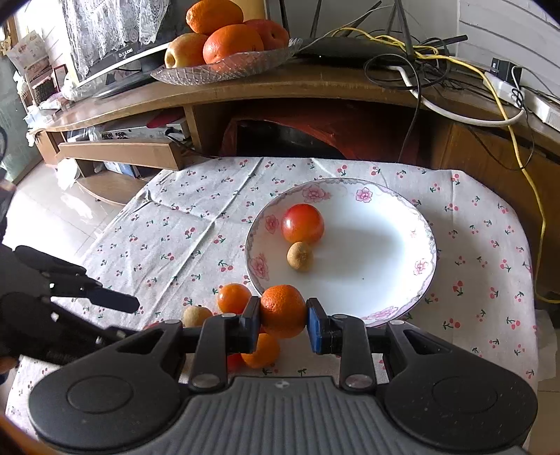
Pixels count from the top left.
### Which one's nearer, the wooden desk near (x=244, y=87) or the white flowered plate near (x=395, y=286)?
the white flowered plate

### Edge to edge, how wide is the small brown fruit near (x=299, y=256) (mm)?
approx. 24mm

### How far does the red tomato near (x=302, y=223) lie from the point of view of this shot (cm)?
approx. 24.9cm

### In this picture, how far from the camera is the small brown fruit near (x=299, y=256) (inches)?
approx. 9.4in

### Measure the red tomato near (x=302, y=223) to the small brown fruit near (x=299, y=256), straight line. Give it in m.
approx. 0.033m

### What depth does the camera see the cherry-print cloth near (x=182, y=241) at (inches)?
approx. 12.2in

